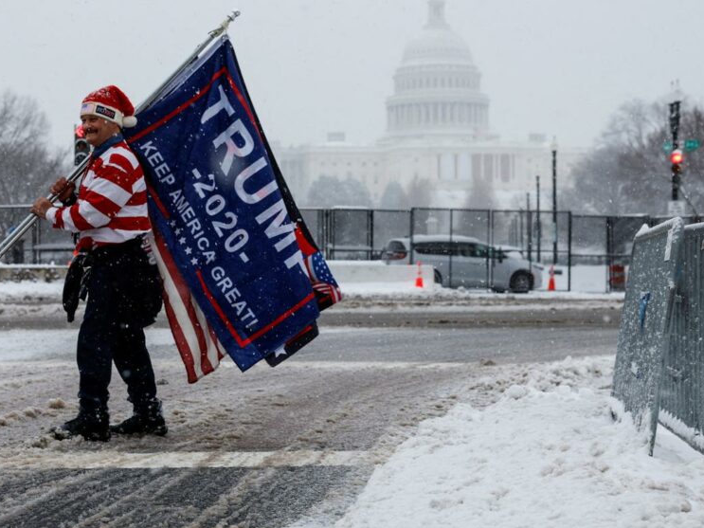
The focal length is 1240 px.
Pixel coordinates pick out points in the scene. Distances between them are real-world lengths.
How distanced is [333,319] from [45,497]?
36.7 ft

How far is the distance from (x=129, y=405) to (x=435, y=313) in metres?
10.5

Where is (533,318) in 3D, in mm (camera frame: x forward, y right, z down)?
(16499, 2404, 726)

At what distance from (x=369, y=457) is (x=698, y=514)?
6.26 ft

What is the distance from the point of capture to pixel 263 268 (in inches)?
259

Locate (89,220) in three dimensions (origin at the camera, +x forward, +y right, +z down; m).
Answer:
(6.05, -1.29, -0.21)

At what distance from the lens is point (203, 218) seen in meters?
6.52

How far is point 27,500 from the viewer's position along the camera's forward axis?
4.97 meters

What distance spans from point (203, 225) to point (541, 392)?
261cm

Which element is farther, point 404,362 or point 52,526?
point 404,362

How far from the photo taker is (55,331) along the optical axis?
45.0 feet

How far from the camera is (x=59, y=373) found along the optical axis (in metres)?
9.18

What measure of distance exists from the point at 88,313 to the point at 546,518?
278 cm

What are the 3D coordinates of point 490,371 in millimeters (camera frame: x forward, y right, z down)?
(9792, 1085, 840)

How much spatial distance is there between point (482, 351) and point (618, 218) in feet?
64.9

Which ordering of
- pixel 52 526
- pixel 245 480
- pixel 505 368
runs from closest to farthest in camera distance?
pixel 52 526, pixel 245 480, pixel 505 368

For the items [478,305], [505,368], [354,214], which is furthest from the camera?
[354,214]

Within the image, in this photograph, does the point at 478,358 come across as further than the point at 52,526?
Yes

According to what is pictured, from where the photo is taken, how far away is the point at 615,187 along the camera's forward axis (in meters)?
78.6

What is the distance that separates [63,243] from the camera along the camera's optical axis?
3619 centimetres

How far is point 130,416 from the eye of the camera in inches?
275

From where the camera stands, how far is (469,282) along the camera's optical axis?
1140 inches

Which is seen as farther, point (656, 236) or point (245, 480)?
point (656, 236)
